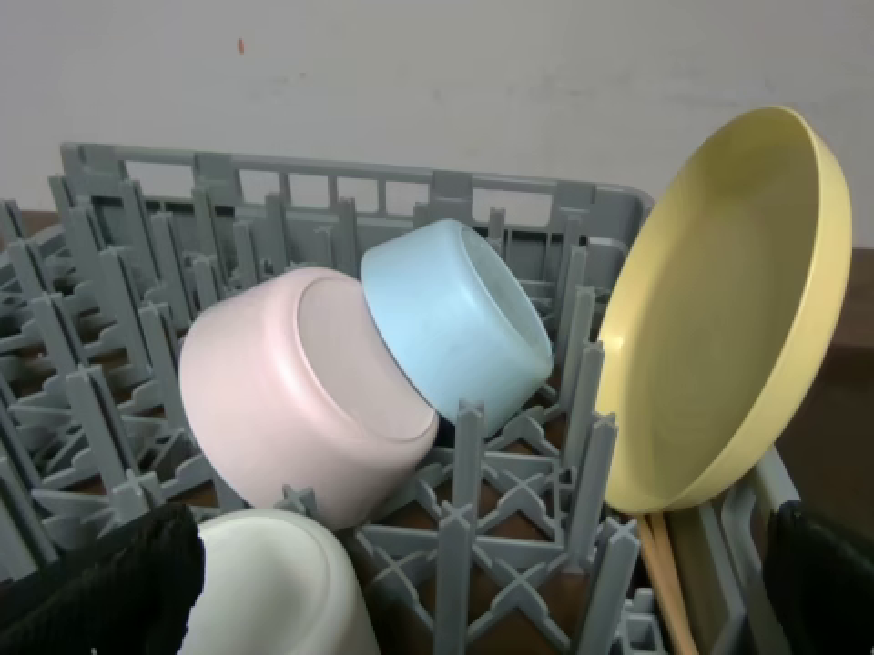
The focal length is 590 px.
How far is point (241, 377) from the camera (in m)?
0.225
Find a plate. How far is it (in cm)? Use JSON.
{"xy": [720, 312], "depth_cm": 27.3}
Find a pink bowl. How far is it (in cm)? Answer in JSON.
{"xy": [301, 393], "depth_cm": 22.4}
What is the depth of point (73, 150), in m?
0.454
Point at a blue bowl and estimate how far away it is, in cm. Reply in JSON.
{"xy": [457, 319], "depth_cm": 26.6}
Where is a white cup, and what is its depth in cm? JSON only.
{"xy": [284, 583], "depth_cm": 14.5}
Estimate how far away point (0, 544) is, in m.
0.209
